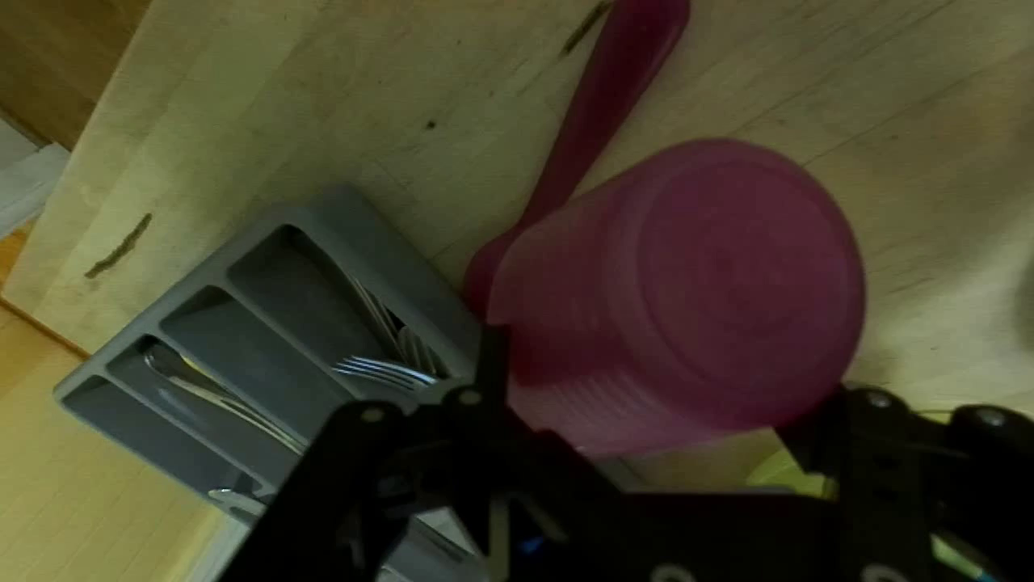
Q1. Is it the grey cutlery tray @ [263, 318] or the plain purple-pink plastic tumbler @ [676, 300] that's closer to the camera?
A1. Closer: the plain purple-pink plastic tumbler

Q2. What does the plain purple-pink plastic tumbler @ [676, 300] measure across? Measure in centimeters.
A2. 5.9 cm wide.

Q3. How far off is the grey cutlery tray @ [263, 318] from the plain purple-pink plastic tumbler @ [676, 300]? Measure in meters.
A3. roughly 0.187 m

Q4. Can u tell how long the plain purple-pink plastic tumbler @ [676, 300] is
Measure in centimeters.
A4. About 8.4 cm, I think.

